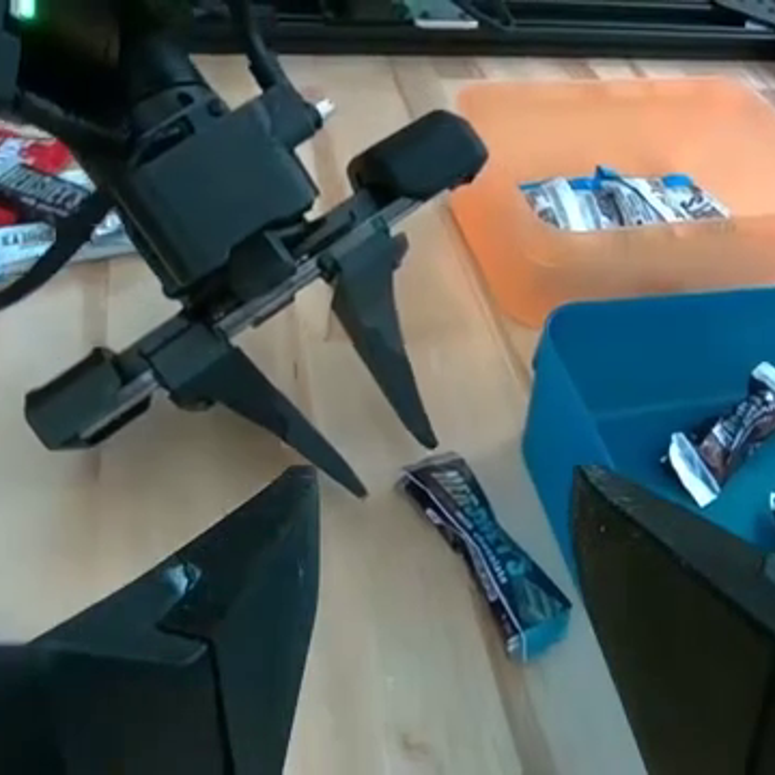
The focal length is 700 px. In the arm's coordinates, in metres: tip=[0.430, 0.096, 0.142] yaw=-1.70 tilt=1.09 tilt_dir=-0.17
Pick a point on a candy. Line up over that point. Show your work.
Candy: pixel (491, 562)
Spot straight below the gripper: (396, 756)
Gap right in the picture: about 0.032 m
Gap up in the picture: about 0.058 m
Picture right, in the arm's axes = (cos(yaw), sin(yaw)) = (cos(-1.70), sin(-1.70)) = (-0.129, -0.992)
Picture up, in the arm's axes = (-sin(yaw), cos(yaw)) = (0.992, -0.129)
Move = gap right * picture right + gap up * picture up = 0.032 * (-0.129, -0.992) + 0.058 * (0.992, -0.129) = (0.053, -0.039) m
New position = tip + move = (0.430, 0.096) + (0.053, -0.039) = (0.483, 0.057) m
Distance to move = sqrt(0.053^2 + (-0.039)^2) = 0.066 m
Lined up to begin with (within 0.02 m)? 0.066 >= 0.02, so no
